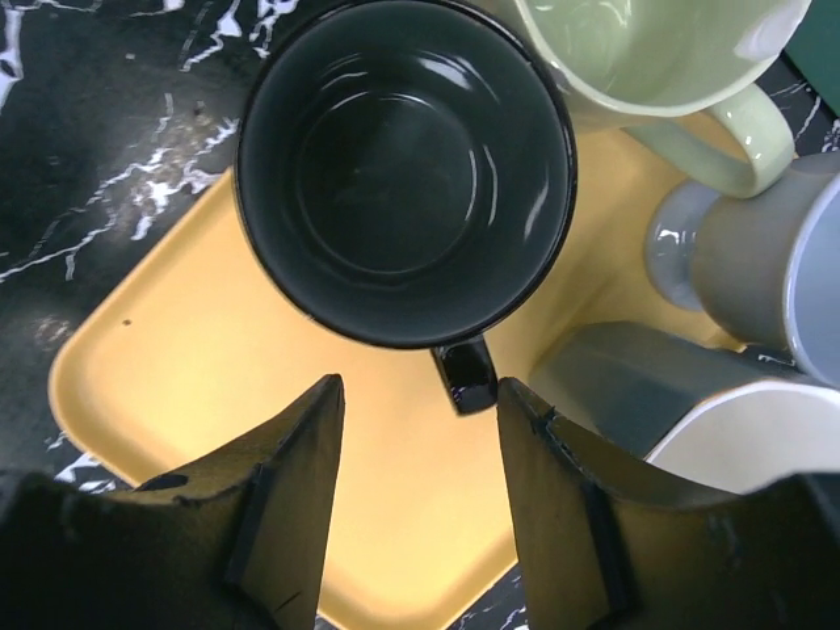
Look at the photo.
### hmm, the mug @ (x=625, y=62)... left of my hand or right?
Right, that's it.

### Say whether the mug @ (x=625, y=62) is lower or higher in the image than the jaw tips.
In the image, the mug @ (x=625, y=62) appears higher than the jaw tips.

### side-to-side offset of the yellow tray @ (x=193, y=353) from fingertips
Close to 9.8 cm to the left.

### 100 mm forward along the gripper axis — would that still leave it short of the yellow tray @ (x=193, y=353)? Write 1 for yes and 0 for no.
0

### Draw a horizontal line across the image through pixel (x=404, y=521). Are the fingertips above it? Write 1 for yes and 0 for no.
1.

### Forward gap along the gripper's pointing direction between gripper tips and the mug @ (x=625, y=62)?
12.9 cm from the fingertips.

